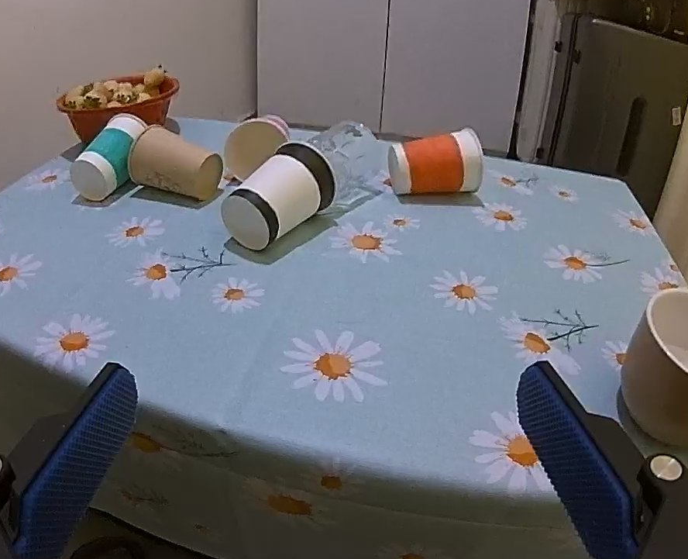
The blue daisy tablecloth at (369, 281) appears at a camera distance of 15in.
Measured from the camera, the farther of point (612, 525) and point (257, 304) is point (257, 304).
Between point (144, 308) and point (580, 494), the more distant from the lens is point (144, 308).
